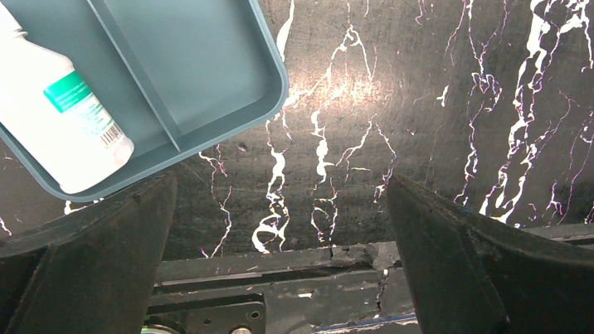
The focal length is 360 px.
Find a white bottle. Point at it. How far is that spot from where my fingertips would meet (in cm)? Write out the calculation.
Where the fingertips would meet: pixel (279, 181), depth ≈ 14.9 cm
White bottle: pixel (44, 98), depth ≈ 17.3 cm
Ahead = object depth − fingertip depth = 17.3 − 14.9 = 2.4 cm
Right of the fingertips ≈ -11.5 cm
Down from the fingertips ≈ -3.7 cm
Distance = √(ahead² + right² + down²) = √(2.4² + (-11.5)² + (-3.7)²) = 12.3 cm
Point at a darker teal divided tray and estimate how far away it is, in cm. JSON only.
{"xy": [164, 44], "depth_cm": 21.5}
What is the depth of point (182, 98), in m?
0.229
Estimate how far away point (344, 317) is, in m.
0.340
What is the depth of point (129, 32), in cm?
20.9
